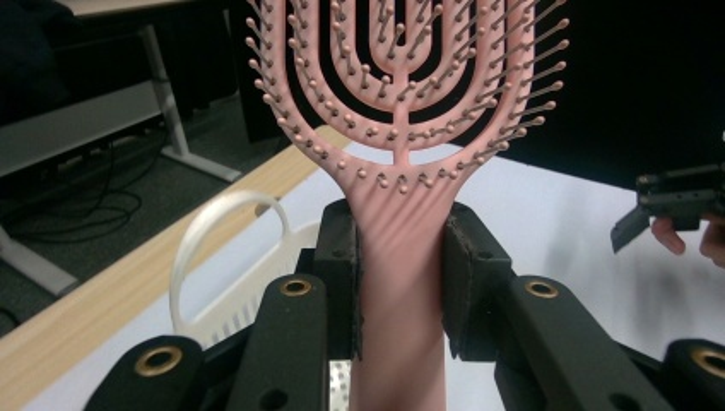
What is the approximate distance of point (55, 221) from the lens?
137.5 cm

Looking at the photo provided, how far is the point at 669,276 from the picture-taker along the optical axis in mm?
369

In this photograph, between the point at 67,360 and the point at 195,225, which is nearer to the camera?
the point at 195,225

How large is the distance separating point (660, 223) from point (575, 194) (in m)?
0.178

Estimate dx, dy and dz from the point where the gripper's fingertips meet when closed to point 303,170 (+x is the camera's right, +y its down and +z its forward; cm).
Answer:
(-9.4, -5.7, 42.6)

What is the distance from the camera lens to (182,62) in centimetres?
193.8

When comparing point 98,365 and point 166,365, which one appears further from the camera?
point 98,365

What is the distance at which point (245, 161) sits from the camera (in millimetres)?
1741

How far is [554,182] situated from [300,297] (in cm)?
51.6

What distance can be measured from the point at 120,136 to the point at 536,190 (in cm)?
198.2

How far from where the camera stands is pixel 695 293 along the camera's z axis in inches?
13.89

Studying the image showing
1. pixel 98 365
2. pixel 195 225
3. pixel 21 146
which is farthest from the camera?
pixel 21 146

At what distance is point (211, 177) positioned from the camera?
5.379ft

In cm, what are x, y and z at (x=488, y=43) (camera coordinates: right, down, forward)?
(2.6, -3.3, 7.6)

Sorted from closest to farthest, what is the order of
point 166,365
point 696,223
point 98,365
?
point 166,365, point 98,365, point 696,223

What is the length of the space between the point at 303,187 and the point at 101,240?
1186mm

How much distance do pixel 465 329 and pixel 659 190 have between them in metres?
0.323

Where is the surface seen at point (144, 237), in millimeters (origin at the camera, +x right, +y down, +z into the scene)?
(-777, 116, 1324)

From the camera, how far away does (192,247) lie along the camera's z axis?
0.179 m

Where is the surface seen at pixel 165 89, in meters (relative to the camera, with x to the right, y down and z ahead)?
(-0.820, -0.482, 1.543)

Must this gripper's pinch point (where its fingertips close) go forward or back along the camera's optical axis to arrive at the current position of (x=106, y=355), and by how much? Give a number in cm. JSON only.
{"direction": "forward", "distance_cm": 17.3}

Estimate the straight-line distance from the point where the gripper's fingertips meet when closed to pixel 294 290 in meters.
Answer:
0.048

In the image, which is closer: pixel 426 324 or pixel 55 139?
pixel 426 324

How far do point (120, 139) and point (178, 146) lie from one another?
0.413 metres

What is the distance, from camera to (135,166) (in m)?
1.686

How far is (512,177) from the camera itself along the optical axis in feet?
1.676

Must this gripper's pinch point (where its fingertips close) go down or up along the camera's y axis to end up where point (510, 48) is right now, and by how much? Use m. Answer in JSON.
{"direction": "up", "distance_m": 0.040}
